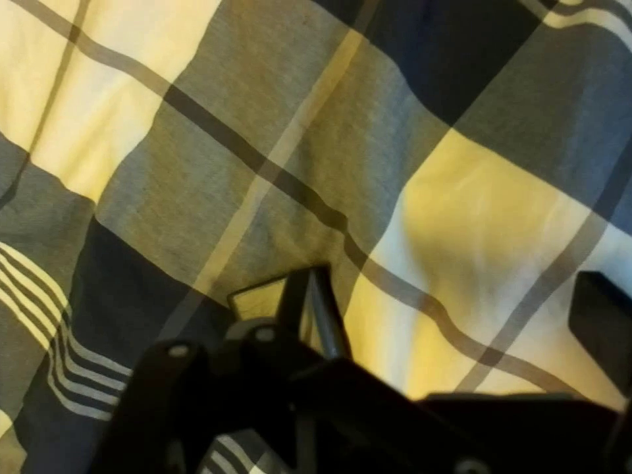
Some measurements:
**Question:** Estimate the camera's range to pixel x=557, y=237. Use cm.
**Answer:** about 19.6 cm

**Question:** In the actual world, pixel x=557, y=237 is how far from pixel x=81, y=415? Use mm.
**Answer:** about 267 mm

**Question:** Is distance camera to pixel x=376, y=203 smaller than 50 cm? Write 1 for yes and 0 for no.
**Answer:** 1

